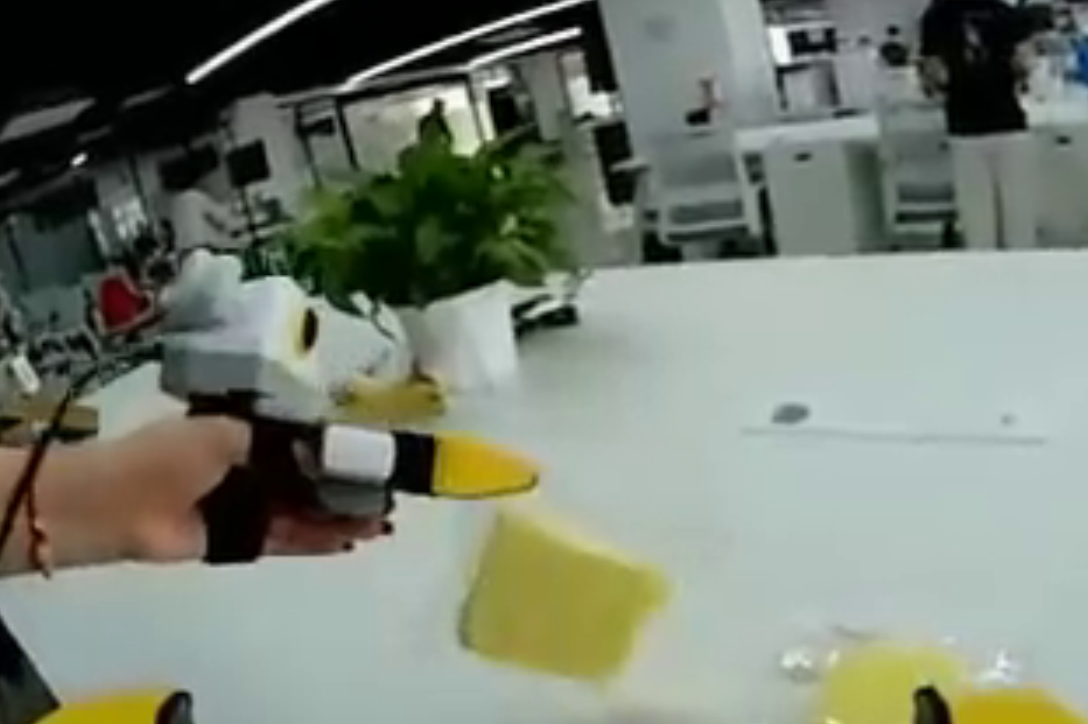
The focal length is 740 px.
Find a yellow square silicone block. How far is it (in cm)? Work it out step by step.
Location: (557, 592)
Edges: (474, 564), (637, 645)
Span in the image = √((637 − 474)² + (645 − 564)²) = 182 px
True span ≈ 8.7 cm
Distance from the camera = focal length × true span ÷ span in the image = 740 × 8.7 ÷ 182 = 35.4 cm
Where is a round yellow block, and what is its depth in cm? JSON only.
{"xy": [862, 715], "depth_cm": 30.3}
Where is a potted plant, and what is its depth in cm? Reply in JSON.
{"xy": [442, 232], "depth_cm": 85.7}
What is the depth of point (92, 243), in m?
5.30
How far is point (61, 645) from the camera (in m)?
0.57
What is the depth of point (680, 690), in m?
0.40
